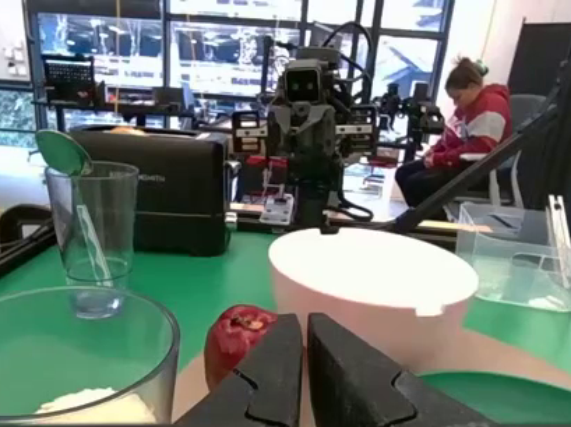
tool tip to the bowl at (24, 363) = 13.5 centimetres
